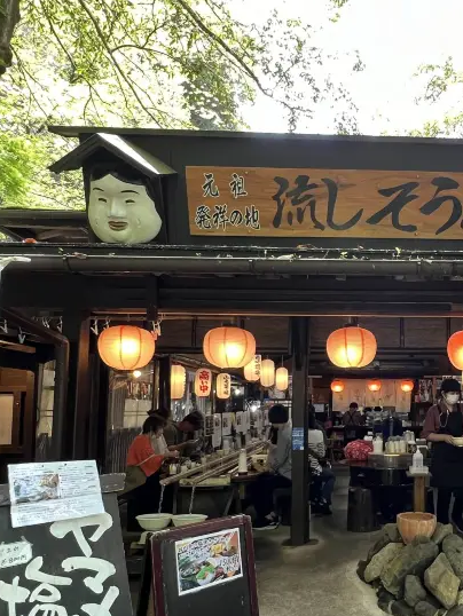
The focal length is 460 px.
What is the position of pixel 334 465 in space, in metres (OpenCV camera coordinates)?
(4.35, 6.71, 18.37)

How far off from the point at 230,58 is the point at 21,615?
12735 mm

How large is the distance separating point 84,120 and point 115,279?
7.75 m

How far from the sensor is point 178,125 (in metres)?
13.9

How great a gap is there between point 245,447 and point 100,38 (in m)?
11.6

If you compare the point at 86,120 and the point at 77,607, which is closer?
the point at 77,607

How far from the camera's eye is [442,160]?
6192mm

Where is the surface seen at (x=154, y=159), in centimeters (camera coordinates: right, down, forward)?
(-101, -189, 642)

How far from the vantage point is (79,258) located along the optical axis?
4979 millimetres

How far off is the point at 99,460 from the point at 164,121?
916cm

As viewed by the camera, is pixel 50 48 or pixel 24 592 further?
pixel 50 48

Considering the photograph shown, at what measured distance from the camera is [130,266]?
503 cm

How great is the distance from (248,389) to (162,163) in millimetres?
18879

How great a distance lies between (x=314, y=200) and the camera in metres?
6.18

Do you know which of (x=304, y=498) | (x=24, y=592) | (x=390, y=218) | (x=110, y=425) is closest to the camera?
(x=24, y=592)

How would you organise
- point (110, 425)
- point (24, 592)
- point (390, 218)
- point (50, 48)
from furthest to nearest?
point (50, 48) > point (110, 425) > point (390, 218) > point (24, 592)

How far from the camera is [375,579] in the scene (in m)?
5.99

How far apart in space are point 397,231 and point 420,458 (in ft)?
15.6

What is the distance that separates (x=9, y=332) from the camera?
21.0 ft

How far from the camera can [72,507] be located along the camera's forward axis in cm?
273

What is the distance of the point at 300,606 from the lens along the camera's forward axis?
5.50m

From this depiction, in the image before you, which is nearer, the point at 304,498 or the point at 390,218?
the point at 390,218

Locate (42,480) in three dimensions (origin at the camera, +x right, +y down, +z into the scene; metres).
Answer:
(-1.17, 1.08, 2.73)
